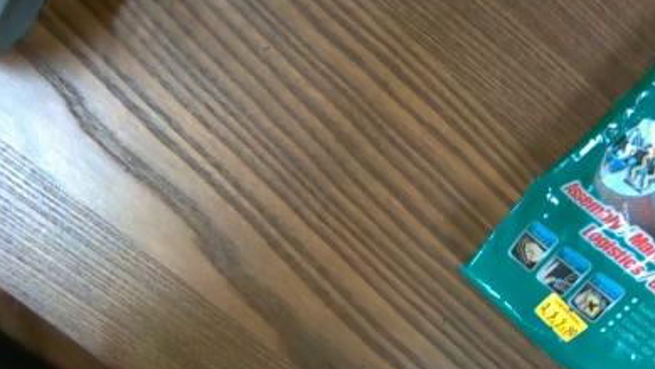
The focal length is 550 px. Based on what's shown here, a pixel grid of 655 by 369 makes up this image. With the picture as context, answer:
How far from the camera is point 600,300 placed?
23.4cm

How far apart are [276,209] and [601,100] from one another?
15.1 centimetres

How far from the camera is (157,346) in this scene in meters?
0.270

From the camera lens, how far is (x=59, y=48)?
0.246 meters

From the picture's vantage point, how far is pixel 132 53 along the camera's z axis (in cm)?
24.5

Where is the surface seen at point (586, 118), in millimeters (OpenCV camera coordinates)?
(113, -28, 238)

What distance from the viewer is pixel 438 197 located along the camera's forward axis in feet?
0.815

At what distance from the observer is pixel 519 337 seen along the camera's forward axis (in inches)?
10.16

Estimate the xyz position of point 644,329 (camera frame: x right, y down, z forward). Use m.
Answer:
(0.141, 0.064, 0.235)

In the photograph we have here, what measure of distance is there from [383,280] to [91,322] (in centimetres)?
14.7

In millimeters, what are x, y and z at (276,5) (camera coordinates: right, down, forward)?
(-21, -75, 238)

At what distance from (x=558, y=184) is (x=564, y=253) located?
30mm

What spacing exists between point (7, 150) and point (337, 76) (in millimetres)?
156

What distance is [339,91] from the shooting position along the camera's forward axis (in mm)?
243

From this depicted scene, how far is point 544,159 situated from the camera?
0.243 metres

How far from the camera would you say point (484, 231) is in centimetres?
25.0

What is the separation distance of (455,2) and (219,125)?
4.48 inches

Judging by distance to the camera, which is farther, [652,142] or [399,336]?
[399,336]

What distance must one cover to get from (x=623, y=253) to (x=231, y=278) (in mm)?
177

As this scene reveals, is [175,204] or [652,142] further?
[175,204]
